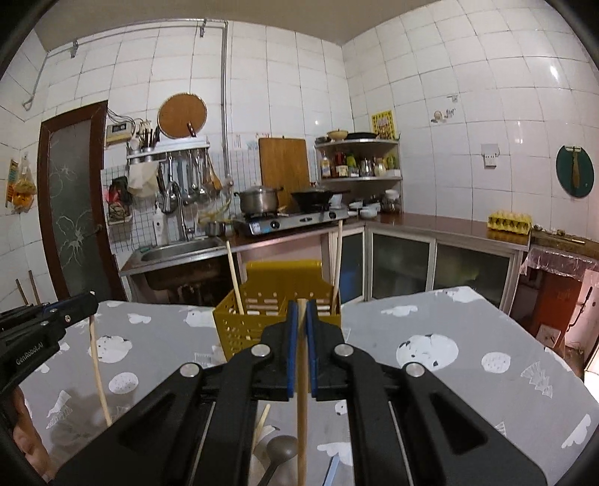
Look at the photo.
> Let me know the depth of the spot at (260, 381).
roughly 0.2 ft
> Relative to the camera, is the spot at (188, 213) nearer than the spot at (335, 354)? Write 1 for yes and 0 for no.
0
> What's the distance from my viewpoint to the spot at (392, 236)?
roughly 4.6 ft
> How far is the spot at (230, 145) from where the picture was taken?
roughly 5.1 ft
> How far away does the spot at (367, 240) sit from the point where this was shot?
roughly 5.2 ft
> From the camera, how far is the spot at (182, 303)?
roughly 4.6 ft
